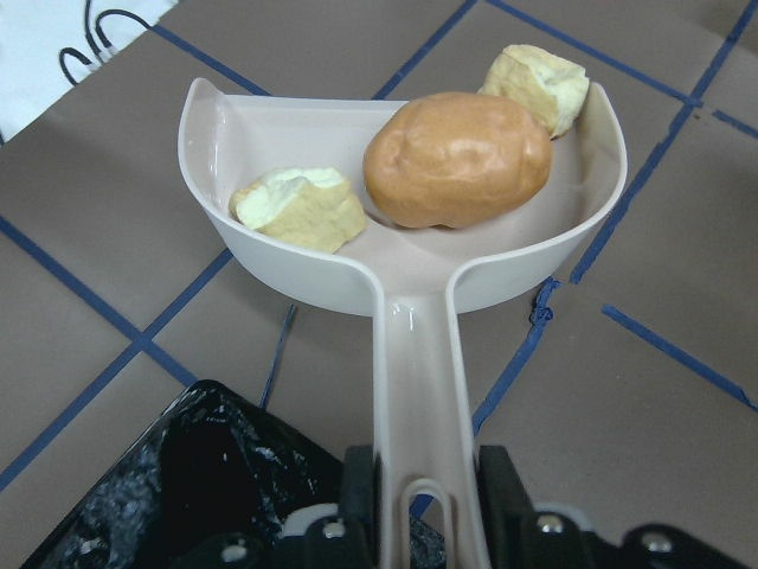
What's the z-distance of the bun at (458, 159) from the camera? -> 21.6 cm
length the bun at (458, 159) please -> 7.8 cm
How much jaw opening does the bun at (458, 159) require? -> 5.5 cm
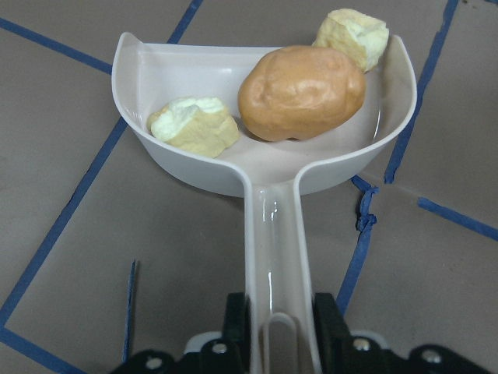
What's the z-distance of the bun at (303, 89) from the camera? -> 22.4 cm
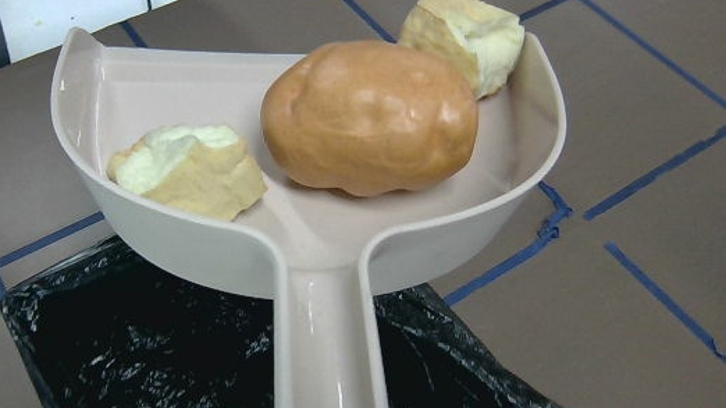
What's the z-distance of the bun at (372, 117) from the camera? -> 21.9 cm
